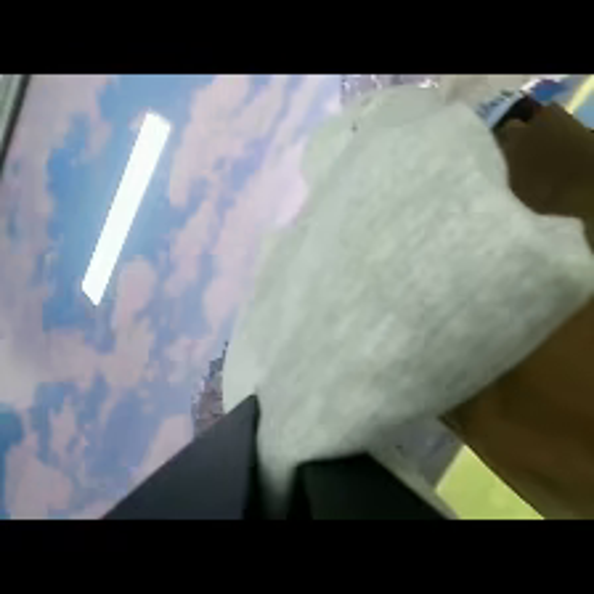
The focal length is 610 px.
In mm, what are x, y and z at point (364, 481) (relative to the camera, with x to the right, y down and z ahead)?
(20, 28, 112)

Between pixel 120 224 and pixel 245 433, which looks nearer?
pixel 245 433

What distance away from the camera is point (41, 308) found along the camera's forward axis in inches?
34.48

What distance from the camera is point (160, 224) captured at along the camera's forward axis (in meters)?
0.721

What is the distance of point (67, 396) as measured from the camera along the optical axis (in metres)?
0.842

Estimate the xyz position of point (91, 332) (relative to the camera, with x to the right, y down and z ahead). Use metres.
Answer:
(-0.221, 0.004, 0.806)

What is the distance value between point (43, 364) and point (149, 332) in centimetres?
23.7

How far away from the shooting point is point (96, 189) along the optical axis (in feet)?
2.601

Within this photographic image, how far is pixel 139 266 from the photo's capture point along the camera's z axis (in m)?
0.745

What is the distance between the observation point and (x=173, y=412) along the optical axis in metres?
0.705

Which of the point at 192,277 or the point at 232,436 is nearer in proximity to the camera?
the point at 232,436

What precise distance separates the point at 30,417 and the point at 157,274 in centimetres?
34.4

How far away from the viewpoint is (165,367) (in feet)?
2.338

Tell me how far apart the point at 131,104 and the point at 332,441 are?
718mm

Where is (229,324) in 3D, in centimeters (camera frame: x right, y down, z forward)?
(-3.1, -0.6, 65.4)

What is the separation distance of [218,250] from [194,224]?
4.8cm

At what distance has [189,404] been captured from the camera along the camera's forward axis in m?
0.695

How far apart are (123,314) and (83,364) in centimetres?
10.8

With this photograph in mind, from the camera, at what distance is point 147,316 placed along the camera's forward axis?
73.3cm

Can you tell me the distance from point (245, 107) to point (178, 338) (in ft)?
0.876

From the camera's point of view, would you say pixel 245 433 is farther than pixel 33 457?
No
